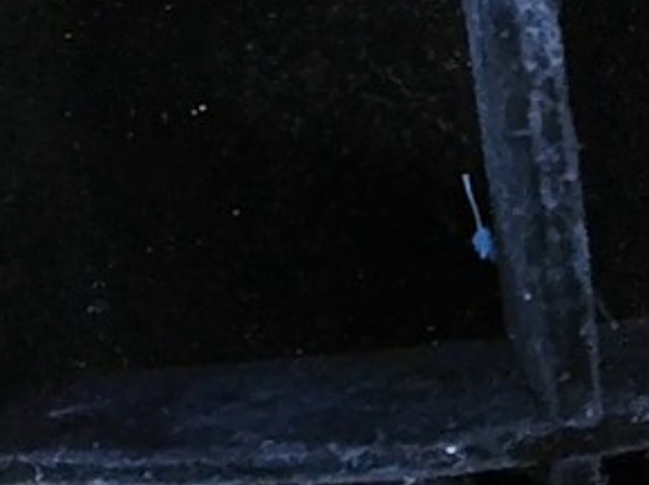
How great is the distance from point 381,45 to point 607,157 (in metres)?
0.041

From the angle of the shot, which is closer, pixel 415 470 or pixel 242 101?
pixel 415 470

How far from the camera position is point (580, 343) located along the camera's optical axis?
0.224 ft

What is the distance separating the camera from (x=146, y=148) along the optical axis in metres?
0.129

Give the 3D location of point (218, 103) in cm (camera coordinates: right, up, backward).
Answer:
(-1.8, 2.3, -12.6)

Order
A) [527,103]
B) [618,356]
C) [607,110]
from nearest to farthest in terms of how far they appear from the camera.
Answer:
[527,103] < [618,356] < [607,110]

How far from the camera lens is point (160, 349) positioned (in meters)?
0.130

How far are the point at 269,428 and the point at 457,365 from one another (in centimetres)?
3.2

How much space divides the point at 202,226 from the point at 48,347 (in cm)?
3.3

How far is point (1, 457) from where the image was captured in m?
0.081

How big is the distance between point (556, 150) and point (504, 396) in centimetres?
3.0

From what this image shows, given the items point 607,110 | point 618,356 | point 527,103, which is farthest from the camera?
point 607,110

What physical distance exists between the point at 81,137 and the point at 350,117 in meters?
0.047

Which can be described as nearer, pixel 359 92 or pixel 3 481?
pixel 3 481

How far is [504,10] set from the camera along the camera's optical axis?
0.240 ft

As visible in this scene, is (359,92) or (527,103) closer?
(527,103)

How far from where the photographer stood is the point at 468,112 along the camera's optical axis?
4.69 inches

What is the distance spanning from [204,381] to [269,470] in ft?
0.137

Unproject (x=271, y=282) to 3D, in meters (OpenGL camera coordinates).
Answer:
(-0.009, -0.007, -0.126)

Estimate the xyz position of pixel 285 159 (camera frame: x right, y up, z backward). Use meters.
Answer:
(-0.006, 0.014, -0.125)

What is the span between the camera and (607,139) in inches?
4.58

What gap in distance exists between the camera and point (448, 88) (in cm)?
12.0

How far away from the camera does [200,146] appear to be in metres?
0.127
